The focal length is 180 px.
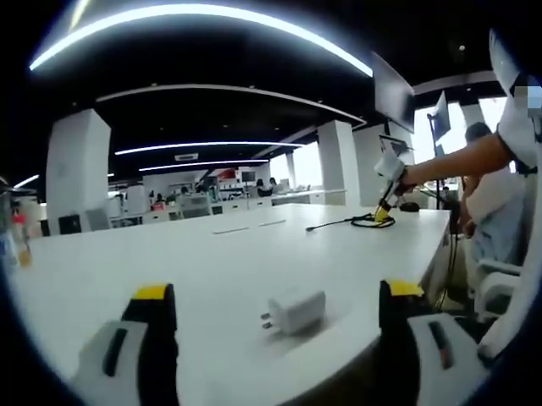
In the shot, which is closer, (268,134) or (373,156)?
(373,156)

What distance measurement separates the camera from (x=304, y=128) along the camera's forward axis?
16.783 feet

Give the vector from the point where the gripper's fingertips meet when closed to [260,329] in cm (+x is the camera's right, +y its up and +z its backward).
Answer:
(-1.2, -7.8, -2.2)

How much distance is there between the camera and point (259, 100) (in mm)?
3279

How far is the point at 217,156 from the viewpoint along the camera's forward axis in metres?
6.04

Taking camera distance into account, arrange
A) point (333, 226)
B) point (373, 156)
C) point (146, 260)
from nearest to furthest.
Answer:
point (146, 260), point (333, 226), point (373, 156)

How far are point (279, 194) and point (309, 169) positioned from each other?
8.191ft

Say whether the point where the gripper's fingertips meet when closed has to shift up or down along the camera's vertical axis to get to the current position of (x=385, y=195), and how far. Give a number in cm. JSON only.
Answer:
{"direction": "up", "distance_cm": 6.9}

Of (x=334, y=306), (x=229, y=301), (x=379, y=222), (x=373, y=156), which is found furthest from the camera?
(x=373, y=156)

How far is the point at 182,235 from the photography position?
60.9 cm

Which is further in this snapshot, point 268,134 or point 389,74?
point 268,134

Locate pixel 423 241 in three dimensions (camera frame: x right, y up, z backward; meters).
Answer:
(0.319, -0.084, -0.275)

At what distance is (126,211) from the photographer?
6.360 feet

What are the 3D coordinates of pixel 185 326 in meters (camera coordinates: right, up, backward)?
(-0.098, -0.137, -0.144)

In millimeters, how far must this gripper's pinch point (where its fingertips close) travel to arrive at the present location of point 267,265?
202

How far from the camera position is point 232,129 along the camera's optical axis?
4.51 metres

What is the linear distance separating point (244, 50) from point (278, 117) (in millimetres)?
2544

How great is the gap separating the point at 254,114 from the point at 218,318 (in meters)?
4.33

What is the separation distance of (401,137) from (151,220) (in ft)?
18.56

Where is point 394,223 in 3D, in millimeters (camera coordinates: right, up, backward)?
(365, -66, -453)

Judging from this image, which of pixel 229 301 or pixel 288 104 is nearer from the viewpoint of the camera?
pixel 229 301

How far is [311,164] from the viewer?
5783 mm

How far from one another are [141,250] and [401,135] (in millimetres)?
5297

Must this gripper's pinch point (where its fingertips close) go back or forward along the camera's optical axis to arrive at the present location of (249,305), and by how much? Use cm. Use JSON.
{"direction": "forward", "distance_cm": 6.6}

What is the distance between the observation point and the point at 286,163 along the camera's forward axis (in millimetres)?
6351

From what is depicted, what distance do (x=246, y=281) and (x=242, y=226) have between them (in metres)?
0.46

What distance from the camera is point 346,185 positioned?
441.9cm
